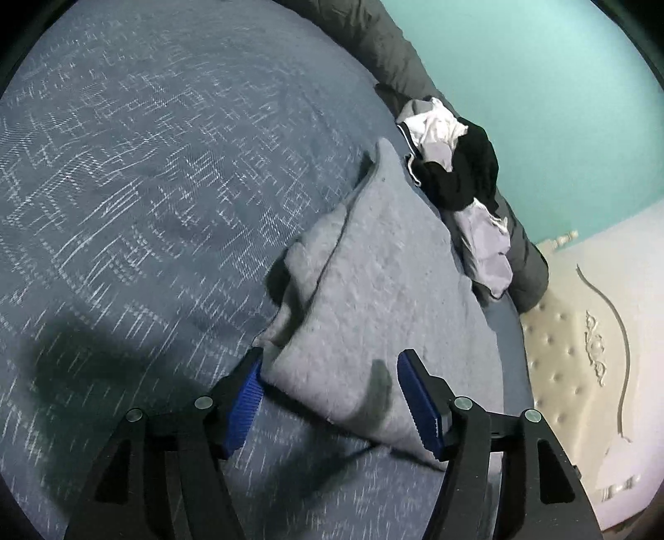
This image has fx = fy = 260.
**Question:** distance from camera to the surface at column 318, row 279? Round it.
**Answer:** 5 in.

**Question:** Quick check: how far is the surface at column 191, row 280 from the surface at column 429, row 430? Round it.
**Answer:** 4 in.

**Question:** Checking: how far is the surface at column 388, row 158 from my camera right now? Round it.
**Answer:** 9 in.

